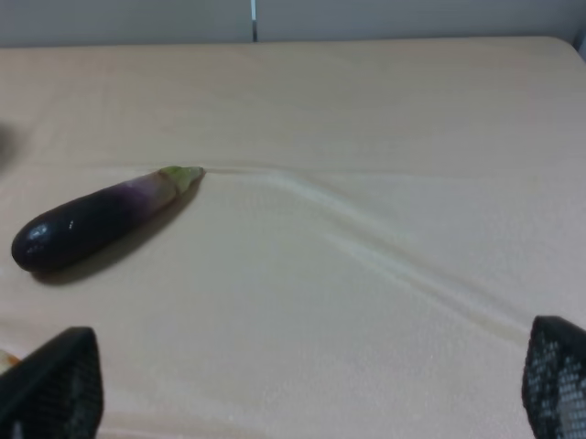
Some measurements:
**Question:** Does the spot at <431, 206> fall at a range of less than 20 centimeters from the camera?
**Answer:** No.

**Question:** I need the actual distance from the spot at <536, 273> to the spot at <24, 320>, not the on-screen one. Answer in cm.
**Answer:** Approx. 40.9 centimeters.

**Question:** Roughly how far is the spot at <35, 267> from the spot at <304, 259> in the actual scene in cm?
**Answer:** Approx. 21.3 centimeters.

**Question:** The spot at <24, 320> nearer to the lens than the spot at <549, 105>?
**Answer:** Yes.

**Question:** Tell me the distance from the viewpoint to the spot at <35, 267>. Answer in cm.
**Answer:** Approx. 43.8 centimeters.

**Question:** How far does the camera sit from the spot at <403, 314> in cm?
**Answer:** Approx. 43.8 centimeters.

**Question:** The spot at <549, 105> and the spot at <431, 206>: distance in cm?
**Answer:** Approx. 21.3 centimeters.

